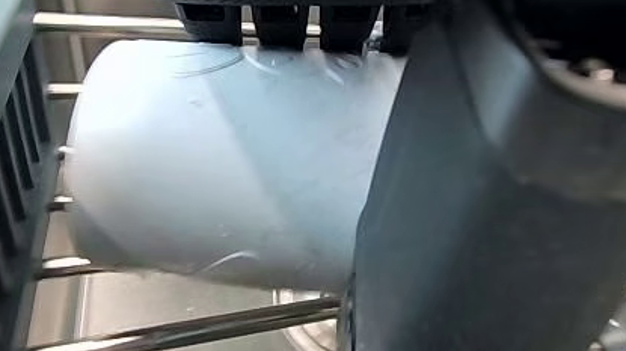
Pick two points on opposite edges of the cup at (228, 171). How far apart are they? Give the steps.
Real span ≈ 5.0 cm
Edges: (218, 282), (240, 57)
Apparent span = √((240 - 218)² + (282 - 57)²) = 226 px
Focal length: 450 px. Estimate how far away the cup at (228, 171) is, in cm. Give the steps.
Distance from the camera = focal length × real span / apparent span = 450 × 5.0 / 226 = 10.0 cm
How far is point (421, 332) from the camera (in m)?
0.07
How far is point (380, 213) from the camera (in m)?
0.08
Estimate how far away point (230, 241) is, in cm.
9.2
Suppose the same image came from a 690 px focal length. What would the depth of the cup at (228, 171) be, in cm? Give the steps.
Distance from the camera = focal length × real span / apparent span = 690 × 5.0 / 226 = 15.3 cm
